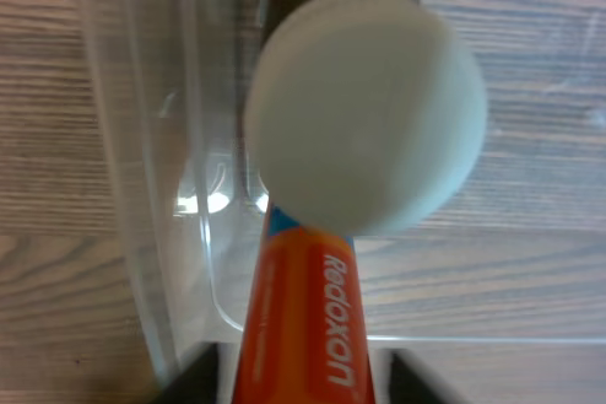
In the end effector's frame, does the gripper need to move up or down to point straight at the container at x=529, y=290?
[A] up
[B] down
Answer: B
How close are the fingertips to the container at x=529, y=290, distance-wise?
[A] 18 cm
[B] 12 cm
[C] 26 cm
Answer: A
